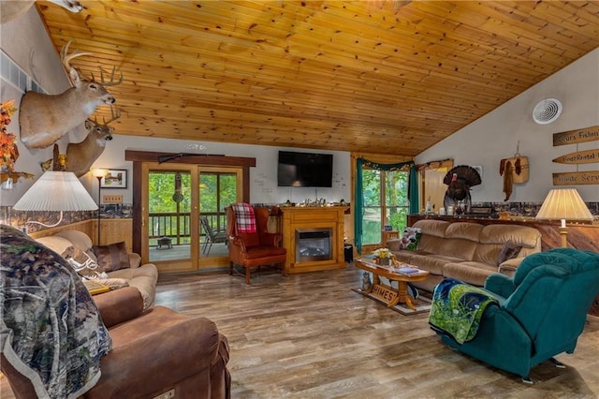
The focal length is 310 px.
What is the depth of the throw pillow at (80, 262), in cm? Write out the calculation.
Edge pixels: (70, 246), (96, 277)
True span: about 34.4 cm
Span in the image = sqrt((96 - 70)^2 + (277 - 246)^2) = 40 px
Distance = focal length * true span / span in the image = 310 * 34.4 / 40 = 266.6 cm
